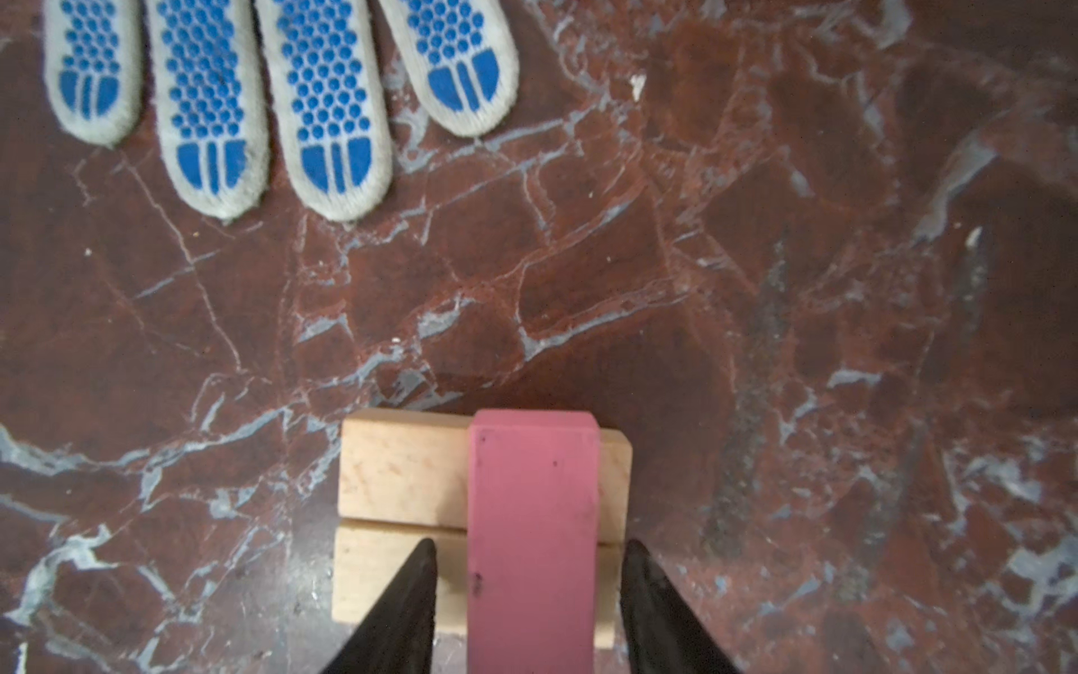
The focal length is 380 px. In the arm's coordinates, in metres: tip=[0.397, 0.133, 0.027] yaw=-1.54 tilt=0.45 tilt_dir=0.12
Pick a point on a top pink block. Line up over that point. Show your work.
Top pink block: pixel (534, 496)
Where the gripper would land: (521, 557)
Offset right in the image ≈ 0.004 m
Offset up in the image ≈ 0.019 m
Image right, in the arm's axes = (cos(yaw), sin(yaw)) = (cos(-1.54), sin(-1.54)) = (0.031, -1.000)
Image up, in the arm's axes = (-sin(yaw), cos(yaw)) = (1.000, 0.031)
Move = offset right × image right + offset up × image up = 0.004 × (0.031, -1.000) + 0.019 × (1.000, 0.031) = (0.019, -0.003) m
New position = tip + move = (0.397, 0.133) + (0.019, -0.003) = (0.416, 0.130) m
Length of the move = √(0.019² + (-0.003)²) = 0.019 m
Lined up already (within 0.02 m)? 0.019 < 0.02, so yes
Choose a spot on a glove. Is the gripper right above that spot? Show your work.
Glove: pixel (326, 117)
Where the gripper would land: (521, 557)
Offset right in the image ≈ -0.053 m
Offset up in the image ≈ 0.108 m
Image right, in the arm's axes = (cos(yaw), sin(yaw)) = (cos(-1.54), sin(-1.54)) = (0.031, -1.000)
Image up, in the arm's axes = (-sin(yaw), cos(yaw)) = (1.000, 0.031)
Move = offset right × image right + offset up × image up = -0.053 × (0.031, -1.000) + 0.108 × (1.000, 0.031) = (0.106, 0.056) m
New position = tip + move = (0.397, 0.133) + (0.106, 0.056) = (0.503, 0.189) m
Length of the move = √(0.106² + 0.056²) = 0.120 m
Lined up (within 0.02 m)? 0.120 ≥ 0.02, so no
